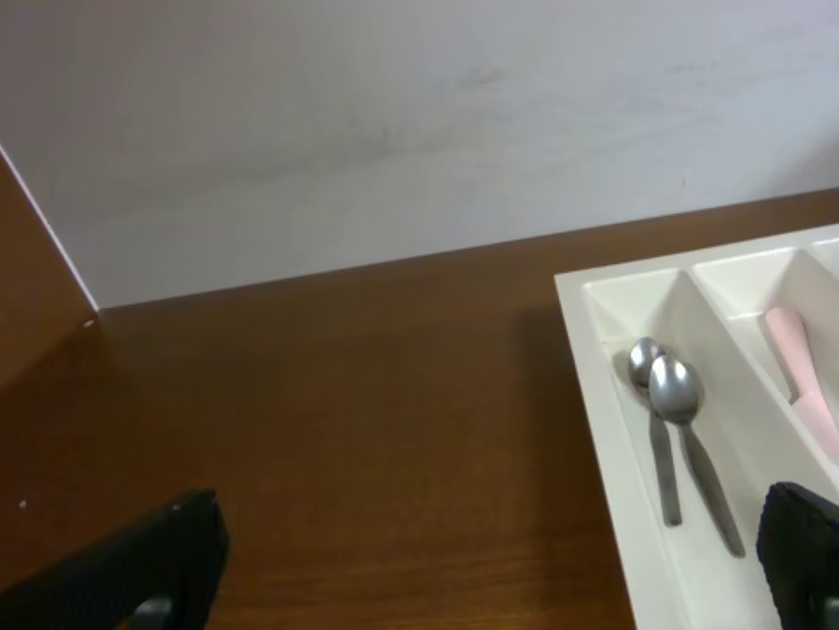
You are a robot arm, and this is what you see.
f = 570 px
Looking down the gripper's axis, the fingertips are behind the spoons @ (679, 420) by 8.0 inches.
To center on the spoons @ (679, 420), the arm must translate right.
